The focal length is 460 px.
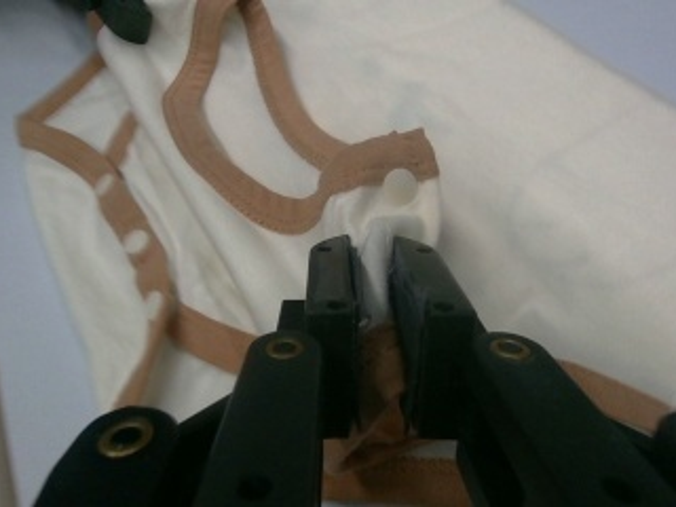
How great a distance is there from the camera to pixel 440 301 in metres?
0.07

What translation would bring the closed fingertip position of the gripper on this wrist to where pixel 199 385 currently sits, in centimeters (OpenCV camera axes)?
(-4.5, 3.1, 1.6)

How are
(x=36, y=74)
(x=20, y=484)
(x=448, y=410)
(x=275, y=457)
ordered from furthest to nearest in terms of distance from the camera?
(x=36, y=74) > (x=20, y=484) > (x=448, y=410) > (x=275, y=457)

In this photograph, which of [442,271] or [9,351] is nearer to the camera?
[442,271]

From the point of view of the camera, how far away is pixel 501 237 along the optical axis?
14.6 centimetres

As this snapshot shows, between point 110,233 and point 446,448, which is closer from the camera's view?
point 446,448

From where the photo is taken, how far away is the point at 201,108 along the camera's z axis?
0.593ft

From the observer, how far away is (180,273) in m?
0.15

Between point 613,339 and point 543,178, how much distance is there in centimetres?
5.6

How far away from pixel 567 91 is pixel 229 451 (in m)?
0.18

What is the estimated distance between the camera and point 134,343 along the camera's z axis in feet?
0.44

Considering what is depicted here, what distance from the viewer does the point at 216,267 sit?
0.482 ft

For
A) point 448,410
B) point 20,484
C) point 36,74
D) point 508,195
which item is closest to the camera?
point 448,410

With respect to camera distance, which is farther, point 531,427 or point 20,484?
point 20,484

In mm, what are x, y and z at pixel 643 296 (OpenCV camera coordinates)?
(87, 12, 133)

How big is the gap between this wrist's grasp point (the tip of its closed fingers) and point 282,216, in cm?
3.8

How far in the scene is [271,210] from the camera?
142mm

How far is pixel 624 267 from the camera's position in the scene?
0.14m

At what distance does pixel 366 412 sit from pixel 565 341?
0.243 ft

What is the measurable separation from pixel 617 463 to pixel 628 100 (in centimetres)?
16.3

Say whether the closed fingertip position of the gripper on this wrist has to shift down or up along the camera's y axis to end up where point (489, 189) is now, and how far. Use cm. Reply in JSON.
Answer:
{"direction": "up", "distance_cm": 2.8}

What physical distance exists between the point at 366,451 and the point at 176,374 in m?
0.06

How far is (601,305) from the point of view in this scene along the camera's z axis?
5.22 inches

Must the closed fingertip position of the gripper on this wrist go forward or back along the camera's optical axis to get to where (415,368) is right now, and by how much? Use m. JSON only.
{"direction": "back", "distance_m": 0.037}

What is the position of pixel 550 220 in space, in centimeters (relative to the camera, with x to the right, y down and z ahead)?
(6.7, -1.0, 14.7)

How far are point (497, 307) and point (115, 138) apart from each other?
0.512 ft

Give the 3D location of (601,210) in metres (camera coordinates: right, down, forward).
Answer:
(0.083, -0.014, 0.148)
